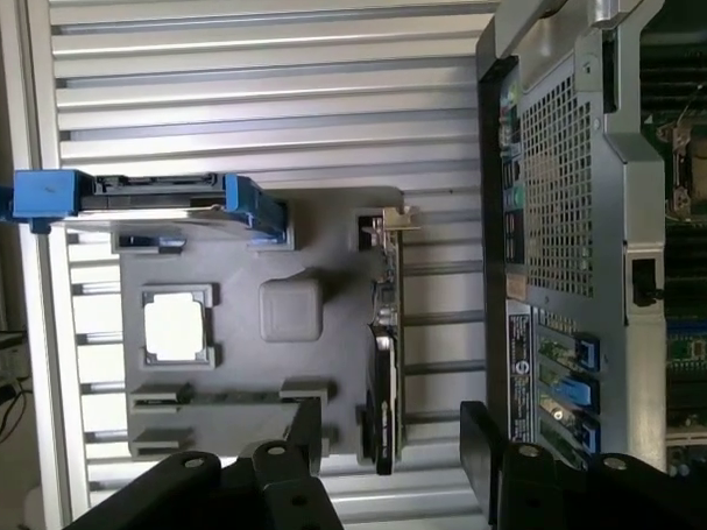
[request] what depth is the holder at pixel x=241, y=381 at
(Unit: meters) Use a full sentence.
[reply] The distance between the lens and the holder at pixel x=241, y=381 is 0.356 m.
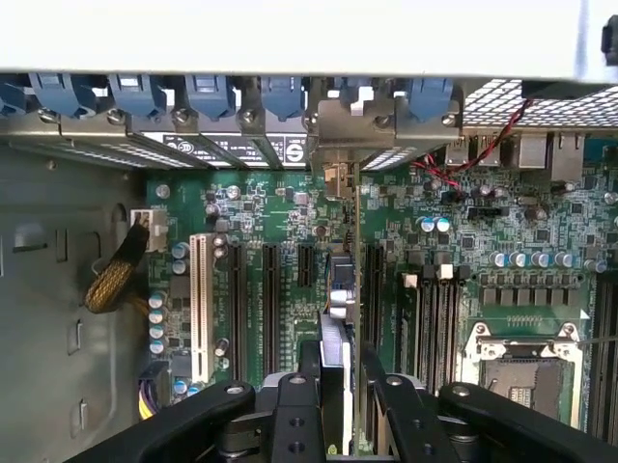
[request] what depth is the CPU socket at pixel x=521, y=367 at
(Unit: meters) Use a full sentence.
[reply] The distance between the lens and the CPU socket at pixel x=521, y=367 is 0.233 m.
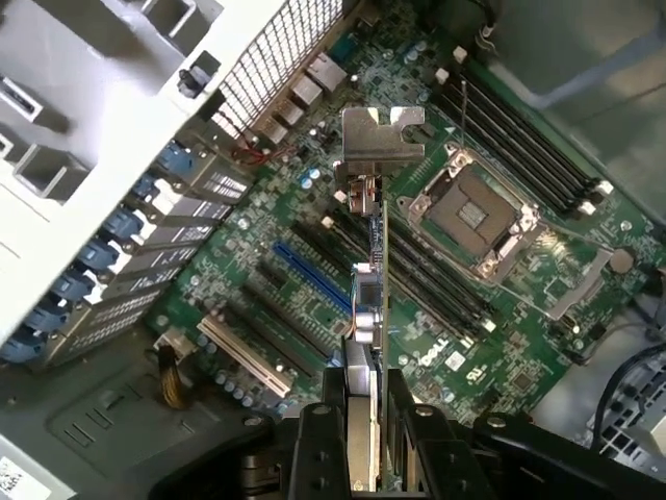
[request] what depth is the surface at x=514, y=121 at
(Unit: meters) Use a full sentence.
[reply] The distance between the lens and the surface at x=514, y=121 is 0.308 m.
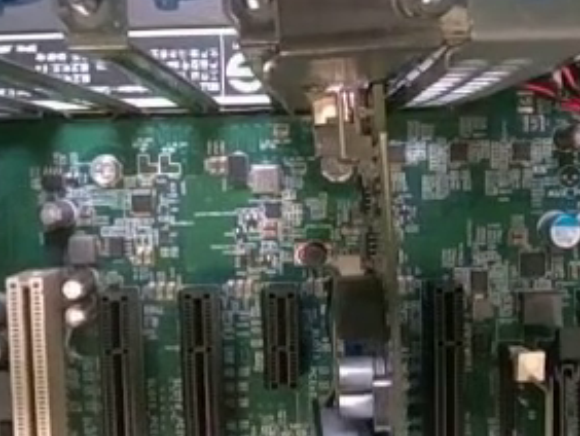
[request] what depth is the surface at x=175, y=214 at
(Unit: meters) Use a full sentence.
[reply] The distance between the lens and the surface at x=175, y=214 is 0.206 m.
